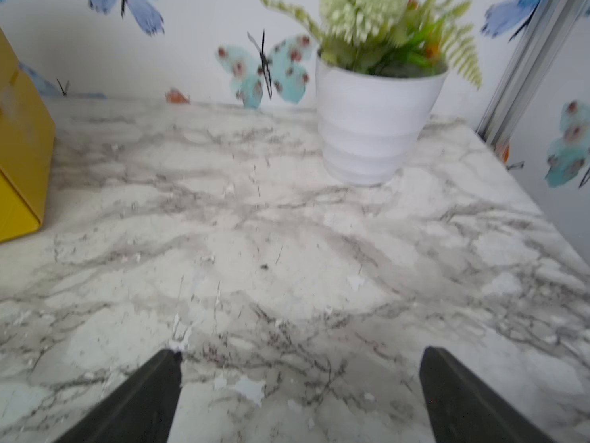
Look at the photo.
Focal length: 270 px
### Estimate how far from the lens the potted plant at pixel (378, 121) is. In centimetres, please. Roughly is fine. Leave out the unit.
24

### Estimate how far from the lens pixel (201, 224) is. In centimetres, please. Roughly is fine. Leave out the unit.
26

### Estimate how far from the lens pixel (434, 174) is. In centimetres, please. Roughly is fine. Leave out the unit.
33

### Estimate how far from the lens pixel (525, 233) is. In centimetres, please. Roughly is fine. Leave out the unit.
27

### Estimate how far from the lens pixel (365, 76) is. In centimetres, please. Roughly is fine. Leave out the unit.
22

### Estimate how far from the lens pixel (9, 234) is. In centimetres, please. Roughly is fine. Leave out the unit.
23

